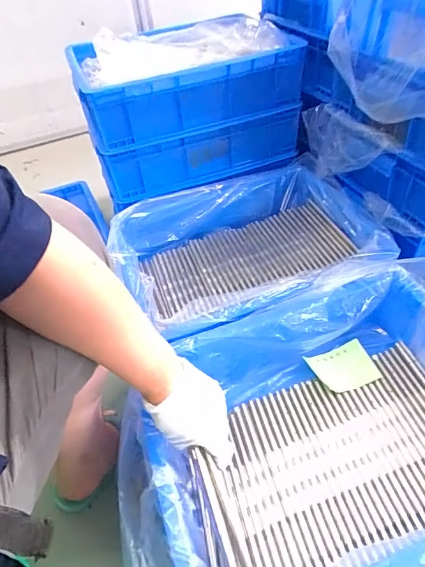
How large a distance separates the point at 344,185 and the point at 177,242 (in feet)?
1.098

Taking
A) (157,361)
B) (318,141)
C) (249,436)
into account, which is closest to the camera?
(157,361)

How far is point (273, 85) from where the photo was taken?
2.315ft

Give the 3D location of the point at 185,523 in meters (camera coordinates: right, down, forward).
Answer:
(-0.026, 0.230, 0.361)

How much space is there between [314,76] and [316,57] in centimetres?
3.4

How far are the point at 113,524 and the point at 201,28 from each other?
3.040 feet

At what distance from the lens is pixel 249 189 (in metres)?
0.750

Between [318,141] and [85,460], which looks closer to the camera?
[85,460]

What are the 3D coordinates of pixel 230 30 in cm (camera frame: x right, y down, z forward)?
(3.4, -49.1, 73.3)

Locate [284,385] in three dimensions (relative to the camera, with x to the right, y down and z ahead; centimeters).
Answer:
(10.3, 14.7, 54.0)

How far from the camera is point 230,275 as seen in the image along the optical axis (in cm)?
64.9

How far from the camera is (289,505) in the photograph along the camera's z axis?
0.436 m

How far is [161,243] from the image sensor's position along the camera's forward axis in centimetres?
72.7

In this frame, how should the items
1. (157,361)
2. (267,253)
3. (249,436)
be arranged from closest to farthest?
(157,361) → (249,436) → (267,253)

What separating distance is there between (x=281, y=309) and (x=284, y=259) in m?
0.174

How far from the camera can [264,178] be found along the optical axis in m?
0.764

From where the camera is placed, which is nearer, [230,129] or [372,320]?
[372,320]

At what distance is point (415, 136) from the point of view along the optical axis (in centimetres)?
54.7

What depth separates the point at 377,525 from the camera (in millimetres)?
419

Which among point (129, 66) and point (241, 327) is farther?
point (129, 66)

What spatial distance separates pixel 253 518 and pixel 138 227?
19.65 inches

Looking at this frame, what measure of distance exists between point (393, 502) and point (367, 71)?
59.5 centimetres

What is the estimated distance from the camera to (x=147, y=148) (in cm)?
69.2
